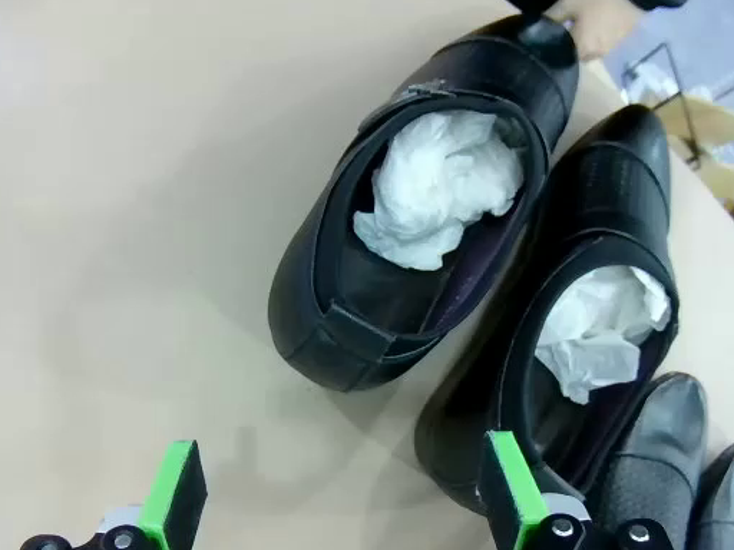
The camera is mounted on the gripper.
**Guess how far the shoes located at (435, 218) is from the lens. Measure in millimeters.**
225 mm.

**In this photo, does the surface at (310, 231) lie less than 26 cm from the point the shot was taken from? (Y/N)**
Y.

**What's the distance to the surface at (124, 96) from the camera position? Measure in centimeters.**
It's about 26 cm away.

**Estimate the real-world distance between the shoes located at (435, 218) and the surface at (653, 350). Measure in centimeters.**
About 12 cm, straight-line.

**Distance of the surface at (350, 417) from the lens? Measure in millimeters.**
Close to 253 mm.

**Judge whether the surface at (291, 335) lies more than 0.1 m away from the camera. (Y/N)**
Y.

